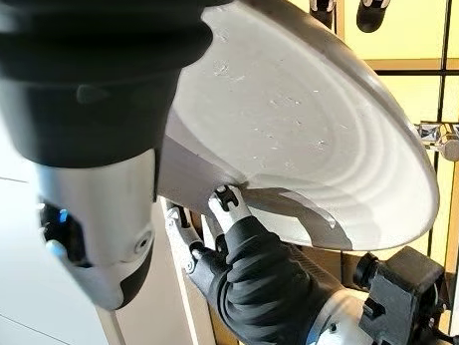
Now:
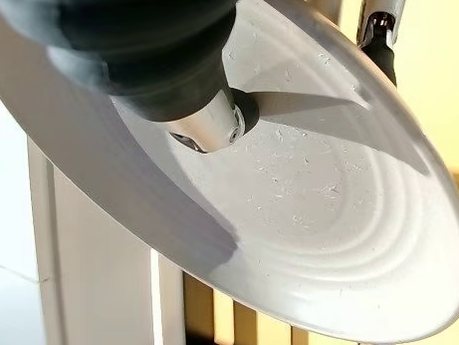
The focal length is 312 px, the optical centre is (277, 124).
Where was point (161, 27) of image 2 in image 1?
on the gripper
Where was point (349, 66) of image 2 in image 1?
moved
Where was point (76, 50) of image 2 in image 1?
on the gripper
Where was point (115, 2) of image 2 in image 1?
on the gripper
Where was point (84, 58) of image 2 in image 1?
on the gripper
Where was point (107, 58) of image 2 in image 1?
on the gripper
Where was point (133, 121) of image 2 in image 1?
out of view
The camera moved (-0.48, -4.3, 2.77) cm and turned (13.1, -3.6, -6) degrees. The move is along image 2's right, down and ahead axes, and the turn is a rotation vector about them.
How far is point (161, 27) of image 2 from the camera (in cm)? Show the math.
Same point in image 1: it moves with the camera, so can't triangulate
Depth ≈ 5.3 cm
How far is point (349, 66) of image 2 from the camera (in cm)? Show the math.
Same point in image 1: it moved, so can't triangulate
Depth ≈ 8.1 cm
